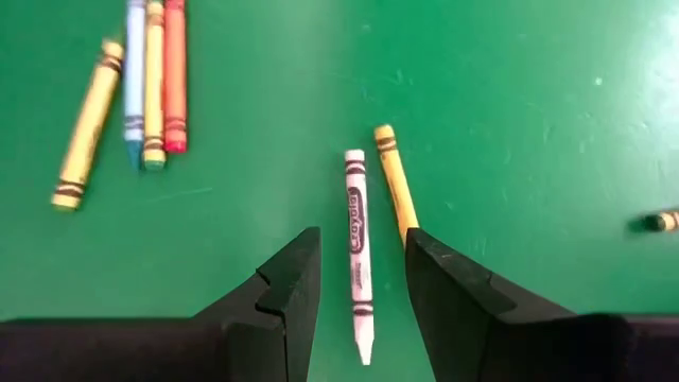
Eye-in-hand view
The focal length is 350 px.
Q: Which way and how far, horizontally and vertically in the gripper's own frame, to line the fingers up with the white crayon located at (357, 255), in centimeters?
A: left 0.2 cm and down 2.3 cm
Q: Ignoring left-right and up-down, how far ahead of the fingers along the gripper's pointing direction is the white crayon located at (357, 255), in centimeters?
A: 3.3 cm
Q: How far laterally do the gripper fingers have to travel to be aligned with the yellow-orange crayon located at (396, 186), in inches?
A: right 0.6 in
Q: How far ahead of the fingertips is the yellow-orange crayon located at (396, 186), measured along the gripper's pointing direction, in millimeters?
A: 50 mm
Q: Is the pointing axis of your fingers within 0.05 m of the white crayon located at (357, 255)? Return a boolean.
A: true
